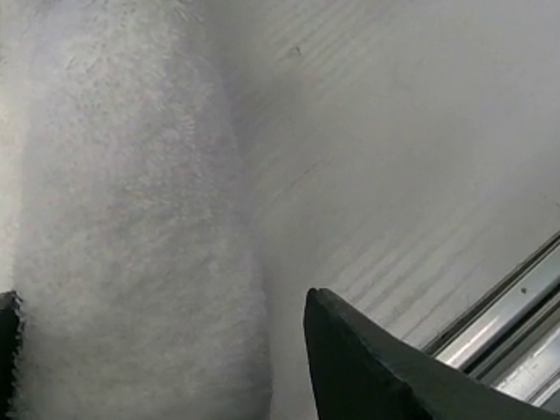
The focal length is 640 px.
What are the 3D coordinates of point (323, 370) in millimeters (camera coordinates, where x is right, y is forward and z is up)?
(9, 143, -35)

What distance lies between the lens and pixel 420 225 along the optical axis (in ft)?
0.664

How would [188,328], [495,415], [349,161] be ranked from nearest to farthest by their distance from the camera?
[495,415]
[188,328]
[349,161]

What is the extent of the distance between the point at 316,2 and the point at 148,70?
0.292 feet

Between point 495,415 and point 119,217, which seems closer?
point 495,415

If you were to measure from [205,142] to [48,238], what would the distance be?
42mm

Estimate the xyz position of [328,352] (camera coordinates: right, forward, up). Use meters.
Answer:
(0.010, 0.137, -0.030)

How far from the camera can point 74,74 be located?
14.1 cm

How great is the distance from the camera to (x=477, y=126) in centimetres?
20.8

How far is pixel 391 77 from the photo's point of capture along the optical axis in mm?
208

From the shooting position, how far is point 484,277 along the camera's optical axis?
0.662 ft

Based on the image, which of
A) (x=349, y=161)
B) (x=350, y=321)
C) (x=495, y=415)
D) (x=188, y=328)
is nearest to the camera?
(x=495, y=415)

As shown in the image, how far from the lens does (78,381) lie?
0.450 feet

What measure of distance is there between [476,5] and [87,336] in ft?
0.530

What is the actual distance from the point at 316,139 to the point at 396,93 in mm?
30

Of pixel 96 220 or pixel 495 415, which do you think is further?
pixel 96 220

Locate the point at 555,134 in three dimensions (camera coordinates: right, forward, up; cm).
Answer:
(8.6, 21.0, 2.4)

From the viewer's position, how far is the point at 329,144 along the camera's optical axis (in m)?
0.204

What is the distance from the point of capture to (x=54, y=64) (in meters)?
0.145

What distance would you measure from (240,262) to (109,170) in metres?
0.039

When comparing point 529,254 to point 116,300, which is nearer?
point 116,300

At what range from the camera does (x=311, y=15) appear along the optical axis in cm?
20.9
